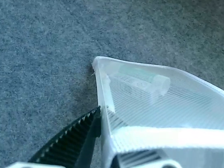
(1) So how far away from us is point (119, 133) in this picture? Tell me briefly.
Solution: Measured from the camera, point (119, 133) is 10.3 centimeters away.
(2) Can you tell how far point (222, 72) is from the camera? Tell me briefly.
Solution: Looking through the camera, point (222, 72) is about 31.7 centimeters away.
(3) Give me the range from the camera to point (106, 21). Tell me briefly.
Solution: The estimated depth of point (106, 21) from the camera is 30.4 centimeters.
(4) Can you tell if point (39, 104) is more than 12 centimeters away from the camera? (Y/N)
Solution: Y.
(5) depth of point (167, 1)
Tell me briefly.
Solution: Relative to the camera, point (167, 1) sits at a depth of 34.0 centimeters.
